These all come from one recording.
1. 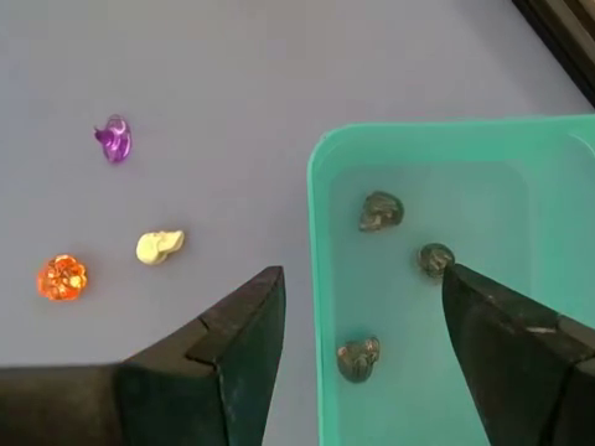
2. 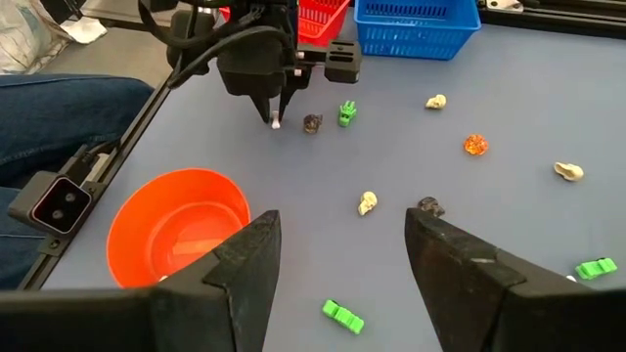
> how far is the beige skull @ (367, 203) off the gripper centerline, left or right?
right: 4.3 cm
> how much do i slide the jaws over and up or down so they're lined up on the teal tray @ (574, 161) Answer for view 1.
right: 10.6 cm, then up: 1.6 cm
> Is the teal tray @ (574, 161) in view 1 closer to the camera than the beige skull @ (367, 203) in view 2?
yes
